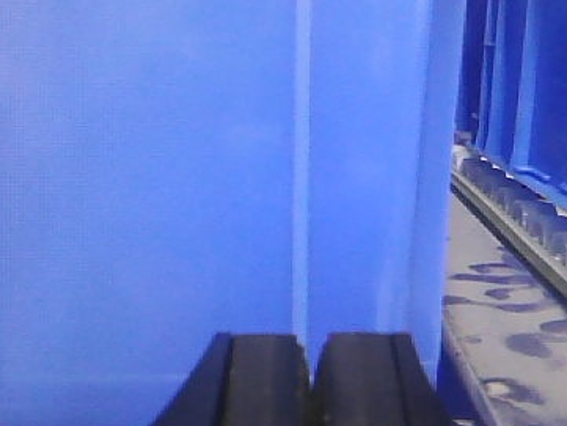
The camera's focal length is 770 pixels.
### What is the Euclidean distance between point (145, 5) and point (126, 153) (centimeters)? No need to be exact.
4 cm.

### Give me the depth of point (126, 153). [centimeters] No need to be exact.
18 cm.

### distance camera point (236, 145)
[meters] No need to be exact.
0.19 m.

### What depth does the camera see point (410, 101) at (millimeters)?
190 mm.

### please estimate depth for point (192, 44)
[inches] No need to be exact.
7 in.

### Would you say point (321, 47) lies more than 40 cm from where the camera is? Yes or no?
No.

